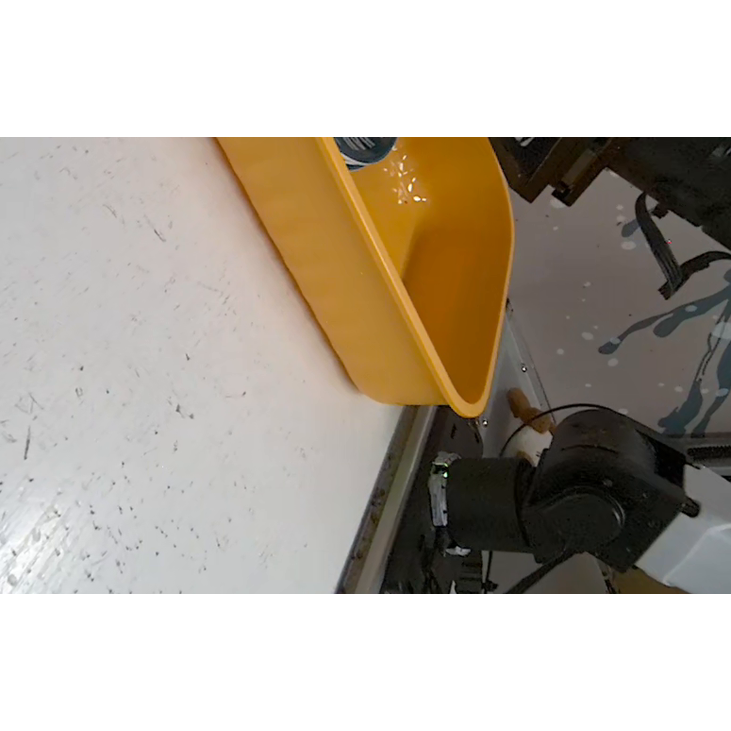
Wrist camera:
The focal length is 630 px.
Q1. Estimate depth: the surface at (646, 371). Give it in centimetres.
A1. approximately 80.9 cm

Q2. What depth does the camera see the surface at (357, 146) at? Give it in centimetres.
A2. approximately 37.9 cm

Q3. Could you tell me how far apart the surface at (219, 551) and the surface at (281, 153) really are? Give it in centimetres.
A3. approximately 19.1 cm

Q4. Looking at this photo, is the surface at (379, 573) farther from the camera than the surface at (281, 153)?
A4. yes

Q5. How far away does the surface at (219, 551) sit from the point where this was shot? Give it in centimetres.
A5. approximately 31.3 cm

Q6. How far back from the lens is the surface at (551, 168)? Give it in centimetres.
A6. approximately 40.9 cm

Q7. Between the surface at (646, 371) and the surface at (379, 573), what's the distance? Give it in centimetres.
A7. approximately 47.4 cm

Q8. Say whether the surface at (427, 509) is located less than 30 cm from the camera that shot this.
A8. no

